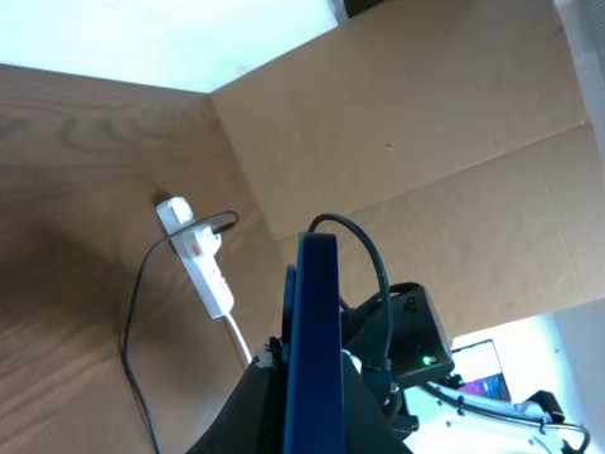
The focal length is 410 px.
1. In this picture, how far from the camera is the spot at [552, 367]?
347.4 cm
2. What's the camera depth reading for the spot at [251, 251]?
91.8 cm
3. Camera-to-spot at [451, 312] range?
99.6 cm
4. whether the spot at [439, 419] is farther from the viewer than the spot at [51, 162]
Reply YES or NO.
NO
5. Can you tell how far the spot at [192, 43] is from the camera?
65.7 cm
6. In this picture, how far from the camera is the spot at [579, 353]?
340.6 cm
